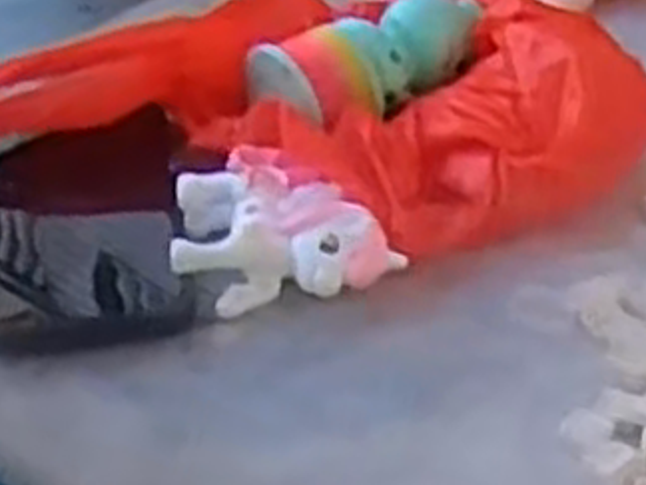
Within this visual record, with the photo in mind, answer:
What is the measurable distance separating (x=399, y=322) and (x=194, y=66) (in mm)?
163

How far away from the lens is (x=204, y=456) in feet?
1.689

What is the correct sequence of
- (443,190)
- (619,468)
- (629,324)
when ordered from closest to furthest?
(619,468) → (629,324) → (443,190)

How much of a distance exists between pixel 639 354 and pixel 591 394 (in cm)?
2.7

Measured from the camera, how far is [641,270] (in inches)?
22.62

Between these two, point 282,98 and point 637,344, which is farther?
point 282,98

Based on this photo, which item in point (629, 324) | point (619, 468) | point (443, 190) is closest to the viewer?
point (619, 468)

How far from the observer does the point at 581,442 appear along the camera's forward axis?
0.502m

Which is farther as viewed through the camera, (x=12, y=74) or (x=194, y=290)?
(x=12, y=74)

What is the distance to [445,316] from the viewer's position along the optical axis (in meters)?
0.560

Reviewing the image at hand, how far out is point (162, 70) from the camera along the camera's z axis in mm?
648

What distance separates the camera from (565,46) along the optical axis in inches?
23.63

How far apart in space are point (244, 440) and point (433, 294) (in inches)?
3.89

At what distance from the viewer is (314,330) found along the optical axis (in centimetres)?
56.1

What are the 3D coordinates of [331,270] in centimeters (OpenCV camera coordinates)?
(0.3, 1.0, 55.9)

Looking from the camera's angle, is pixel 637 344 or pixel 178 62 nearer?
pixel 637 344

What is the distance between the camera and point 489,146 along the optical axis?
0.608 meters

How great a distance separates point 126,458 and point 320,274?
0.101m

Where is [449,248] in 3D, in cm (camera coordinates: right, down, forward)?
(5.0, 0.2, 58.6)

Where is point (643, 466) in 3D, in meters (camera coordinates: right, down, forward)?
(0.105, 0.074, 0.488)

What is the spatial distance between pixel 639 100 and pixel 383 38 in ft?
0.368

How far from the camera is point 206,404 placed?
533mm

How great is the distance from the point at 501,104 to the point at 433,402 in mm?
146
